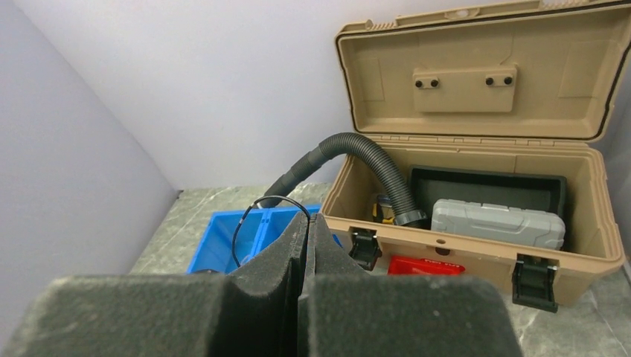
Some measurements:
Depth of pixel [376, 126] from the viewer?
Roughly 721mm.

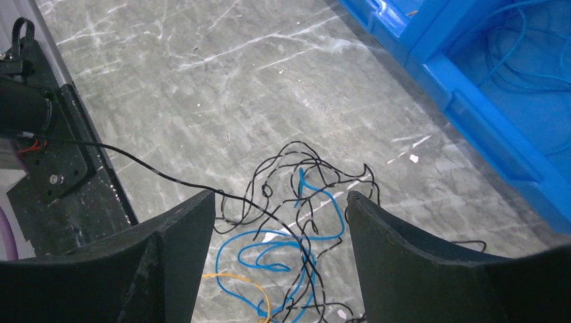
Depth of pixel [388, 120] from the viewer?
Roughly 249mm.

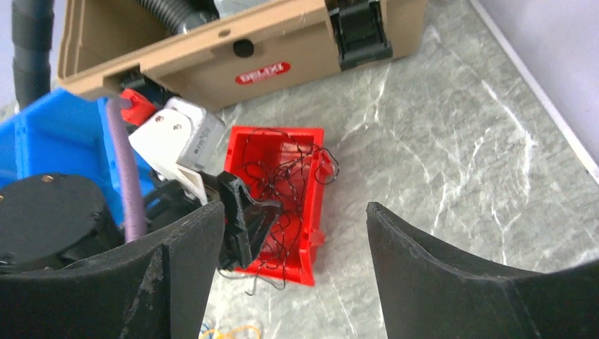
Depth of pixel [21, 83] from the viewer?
Roughly 497mm.

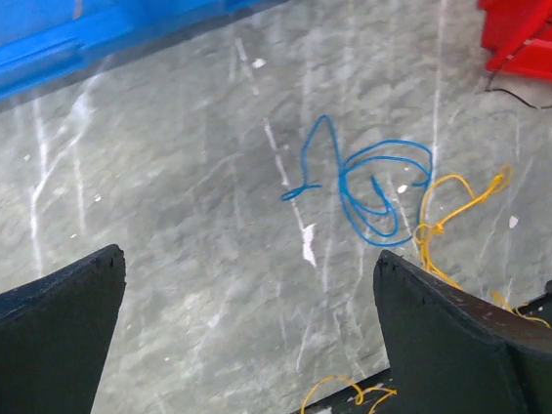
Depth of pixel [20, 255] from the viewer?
Roughly 270mm.

